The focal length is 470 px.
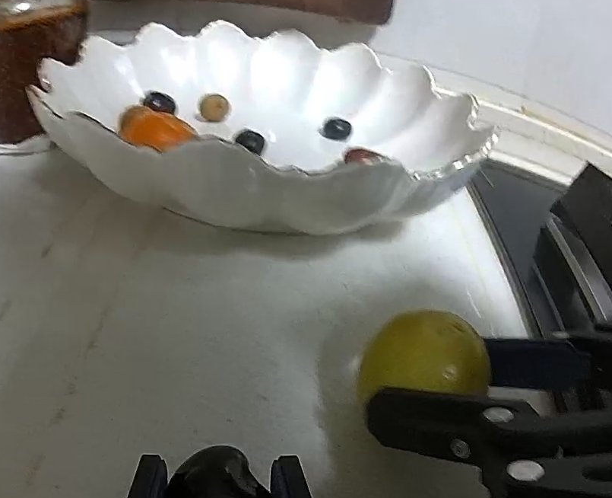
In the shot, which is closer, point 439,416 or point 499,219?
point 439,416

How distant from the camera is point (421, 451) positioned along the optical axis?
120mm

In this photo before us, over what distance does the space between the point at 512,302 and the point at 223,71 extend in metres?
0.28

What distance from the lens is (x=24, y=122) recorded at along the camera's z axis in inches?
11.63

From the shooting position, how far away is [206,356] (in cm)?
17.7

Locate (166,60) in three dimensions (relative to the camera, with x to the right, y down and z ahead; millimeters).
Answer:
(-104, -158, 350)

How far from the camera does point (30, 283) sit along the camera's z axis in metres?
0.19

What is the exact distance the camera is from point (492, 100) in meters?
0.43

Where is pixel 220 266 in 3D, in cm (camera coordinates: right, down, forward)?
(-4.1, 0.8, 22.3)

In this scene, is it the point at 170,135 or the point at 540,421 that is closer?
the point at 540,421

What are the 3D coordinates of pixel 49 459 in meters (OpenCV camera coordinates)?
(-0.085, 0.069, 0.128)

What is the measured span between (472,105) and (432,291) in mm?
144

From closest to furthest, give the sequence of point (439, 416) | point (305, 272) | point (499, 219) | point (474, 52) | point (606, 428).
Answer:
point (606, 428)
point (439, 416)
point (305, 272)
point (499, 219)
point (474, 52)

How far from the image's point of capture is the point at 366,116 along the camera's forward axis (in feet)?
1.22

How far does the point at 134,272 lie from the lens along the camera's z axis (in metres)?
0.21

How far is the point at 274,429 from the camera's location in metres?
0.16

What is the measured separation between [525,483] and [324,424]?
0.329ft

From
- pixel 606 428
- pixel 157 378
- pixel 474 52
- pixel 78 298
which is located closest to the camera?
pixel 606 428

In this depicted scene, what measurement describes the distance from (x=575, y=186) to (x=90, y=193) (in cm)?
32.1

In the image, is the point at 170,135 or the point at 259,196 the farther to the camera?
the point at 170,135

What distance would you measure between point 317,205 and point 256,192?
27mm

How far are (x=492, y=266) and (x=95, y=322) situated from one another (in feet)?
0.73

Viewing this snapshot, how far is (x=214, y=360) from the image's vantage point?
176 millimetres
